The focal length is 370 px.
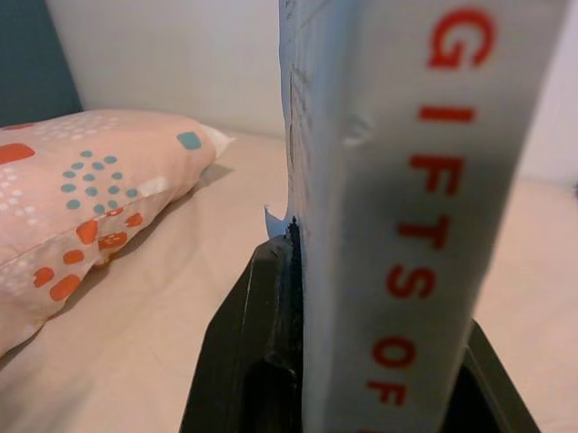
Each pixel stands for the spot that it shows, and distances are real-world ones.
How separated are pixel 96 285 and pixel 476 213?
1.891 feet

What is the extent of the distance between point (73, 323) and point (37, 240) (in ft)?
0.397

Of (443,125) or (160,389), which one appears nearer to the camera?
(443,125)

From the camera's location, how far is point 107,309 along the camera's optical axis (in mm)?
496

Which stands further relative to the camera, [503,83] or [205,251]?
[205,251]

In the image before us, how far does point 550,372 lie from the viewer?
0.425m

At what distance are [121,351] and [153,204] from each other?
22.6 cm

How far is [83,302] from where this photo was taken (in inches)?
19.96

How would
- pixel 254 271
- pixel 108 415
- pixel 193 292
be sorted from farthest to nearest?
pixel 193 292 → pixel 108 415 → pixel 254 271

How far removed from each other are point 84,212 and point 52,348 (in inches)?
6.69

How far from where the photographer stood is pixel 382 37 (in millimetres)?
46

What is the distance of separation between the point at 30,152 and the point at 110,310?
9.61 inches

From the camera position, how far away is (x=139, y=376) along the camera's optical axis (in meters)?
0.420

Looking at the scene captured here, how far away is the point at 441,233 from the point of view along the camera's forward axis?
52 millimetres

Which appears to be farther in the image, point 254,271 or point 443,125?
point 254,271

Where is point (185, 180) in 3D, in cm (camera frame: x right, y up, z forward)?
(-18.0, 6.3, 64.2)

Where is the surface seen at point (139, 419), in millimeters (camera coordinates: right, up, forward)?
(-155, -210, 382)

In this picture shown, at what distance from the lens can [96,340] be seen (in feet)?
1.503

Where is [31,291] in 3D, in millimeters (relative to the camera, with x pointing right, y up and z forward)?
(-303, -89, 433)

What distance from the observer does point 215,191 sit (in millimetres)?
725

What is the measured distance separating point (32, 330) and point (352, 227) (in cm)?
53.4

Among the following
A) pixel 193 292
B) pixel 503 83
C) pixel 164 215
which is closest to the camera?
pixel 503 83

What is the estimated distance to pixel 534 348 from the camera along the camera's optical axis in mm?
450
